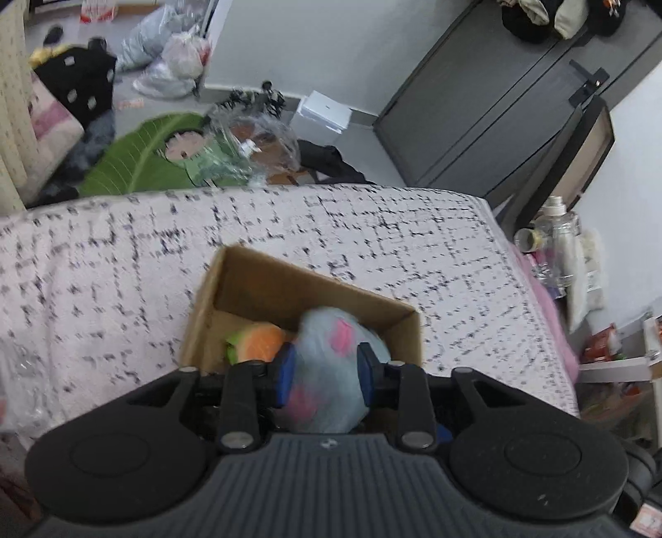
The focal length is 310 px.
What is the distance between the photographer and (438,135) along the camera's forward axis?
47.40 inches

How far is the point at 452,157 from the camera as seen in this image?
1.170m

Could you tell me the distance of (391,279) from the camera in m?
0.361

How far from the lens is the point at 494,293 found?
0.450m

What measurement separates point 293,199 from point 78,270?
0.239 m

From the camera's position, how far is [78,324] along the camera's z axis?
0.188m

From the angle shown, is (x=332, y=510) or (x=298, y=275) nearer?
(x=332, y=510)

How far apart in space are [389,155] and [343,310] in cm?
140.7

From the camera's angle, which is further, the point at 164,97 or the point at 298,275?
the point at 164,97

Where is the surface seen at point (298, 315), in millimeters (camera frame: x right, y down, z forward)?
(-24, 32, 248)

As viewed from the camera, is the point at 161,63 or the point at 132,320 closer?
the point at 132,320

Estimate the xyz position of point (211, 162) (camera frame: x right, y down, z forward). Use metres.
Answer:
(-0.370, -0.361, 0.886)

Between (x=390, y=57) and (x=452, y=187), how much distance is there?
0.665 metres

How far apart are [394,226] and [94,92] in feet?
3.329

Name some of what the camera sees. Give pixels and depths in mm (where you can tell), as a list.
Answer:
- open cardboard box (290, 282): 212 mm
- pale blue plush toy (331, 373)

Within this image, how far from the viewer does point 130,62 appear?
2.803ft

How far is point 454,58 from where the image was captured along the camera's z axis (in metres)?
1.030

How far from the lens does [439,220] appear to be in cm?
46.1
